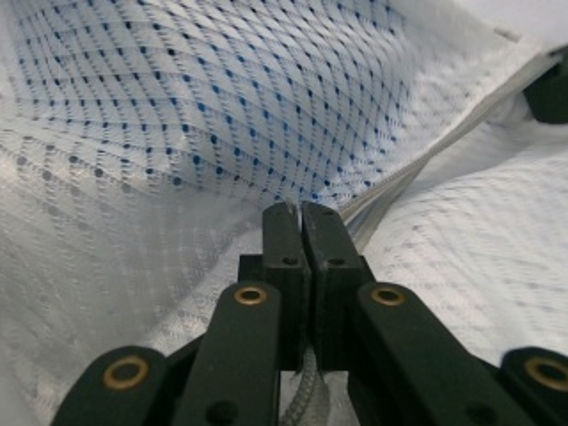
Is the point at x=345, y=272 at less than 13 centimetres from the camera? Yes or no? yes
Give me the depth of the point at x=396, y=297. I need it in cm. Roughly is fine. 7 centimetres
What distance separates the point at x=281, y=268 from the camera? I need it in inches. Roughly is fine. 3 inches
